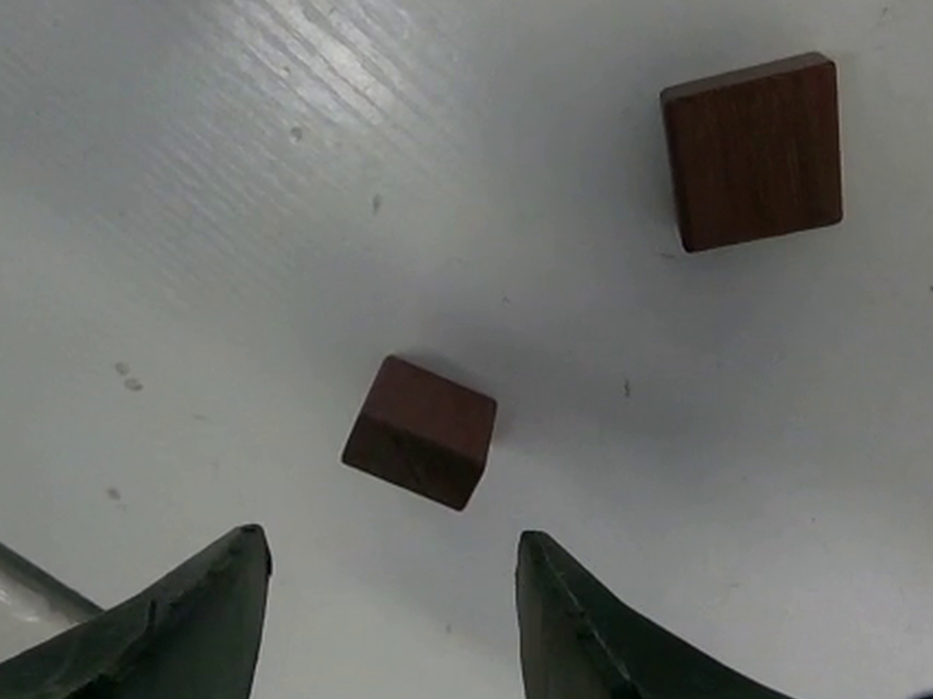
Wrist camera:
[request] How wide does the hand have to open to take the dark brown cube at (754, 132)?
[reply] 3 centimeters
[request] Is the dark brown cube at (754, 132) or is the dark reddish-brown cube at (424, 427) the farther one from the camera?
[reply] the dark reddish-brown cube
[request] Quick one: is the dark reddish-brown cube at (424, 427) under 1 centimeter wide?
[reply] nope
